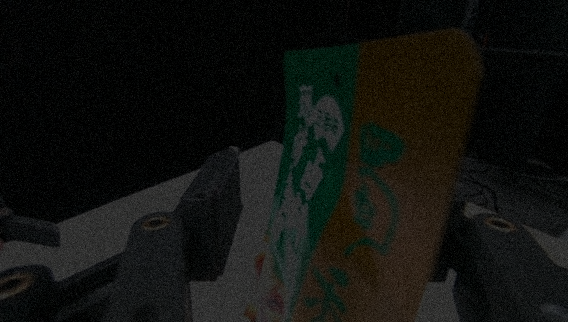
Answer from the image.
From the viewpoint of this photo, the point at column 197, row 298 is 0.29 m away.
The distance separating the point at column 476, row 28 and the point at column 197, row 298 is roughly 1.95 m.
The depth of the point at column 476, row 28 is 1.60 m.
